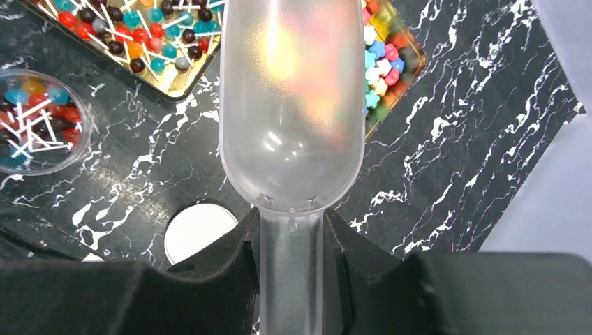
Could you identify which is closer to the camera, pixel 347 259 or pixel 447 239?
pixel 347 259

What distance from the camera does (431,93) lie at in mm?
458

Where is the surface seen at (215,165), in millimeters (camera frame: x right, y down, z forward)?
(-94, -6, 351)

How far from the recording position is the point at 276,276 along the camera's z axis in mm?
110

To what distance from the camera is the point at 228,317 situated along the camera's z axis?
0.06m

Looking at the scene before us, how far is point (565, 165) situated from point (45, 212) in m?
0.82

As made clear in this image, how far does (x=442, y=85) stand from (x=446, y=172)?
5.45 inches

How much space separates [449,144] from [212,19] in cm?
39.4

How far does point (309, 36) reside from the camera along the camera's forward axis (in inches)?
4.01

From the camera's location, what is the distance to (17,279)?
3.2 cm

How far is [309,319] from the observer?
112 mm

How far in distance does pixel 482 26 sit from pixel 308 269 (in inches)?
21.36

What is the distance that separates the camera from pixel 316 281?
114mm

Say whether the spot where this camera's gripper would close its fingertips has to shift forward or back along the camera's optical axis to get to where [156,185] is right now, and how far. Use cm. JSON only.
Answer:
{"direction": "forward", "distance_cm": 18.1}

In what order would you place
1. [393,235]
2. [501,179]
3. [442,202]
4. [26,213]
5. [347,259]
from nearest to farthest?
[347,259] < [26,213] < [393,235] < [442,202] < [501,179]

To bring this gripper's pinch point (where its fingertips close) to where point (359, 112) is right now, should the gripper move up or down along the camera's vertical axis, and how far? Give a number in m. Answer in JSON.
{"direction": "up", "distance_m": 0.040}

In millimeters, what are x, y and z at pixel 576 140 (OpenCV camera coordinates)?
(558, -60, 597)

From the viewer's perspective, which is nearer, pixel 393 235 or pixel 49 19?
pixel 49 19

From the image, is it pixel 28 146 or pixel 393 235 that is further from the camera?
pixel 393 235

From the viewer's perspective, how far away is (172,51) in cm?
30.5

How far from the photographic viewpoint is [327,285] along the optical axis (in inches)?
3.65

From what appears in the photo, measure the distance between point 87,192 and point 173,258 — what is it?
0.11 m

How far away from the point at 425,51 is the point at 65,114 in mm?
454

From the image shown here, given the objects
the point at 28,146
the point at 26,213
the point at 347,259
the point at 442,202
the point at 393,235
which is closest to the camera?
the point at 347,259

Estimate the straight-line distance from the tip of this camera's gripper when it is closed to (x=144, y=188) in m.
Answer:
0.24

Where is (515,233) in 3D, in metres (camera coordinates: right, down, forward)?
(0.406, 0.116, 0.555)

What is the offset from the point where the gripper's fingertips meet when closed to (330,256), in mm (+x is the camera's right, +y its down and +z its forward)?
(12, 6, -61)
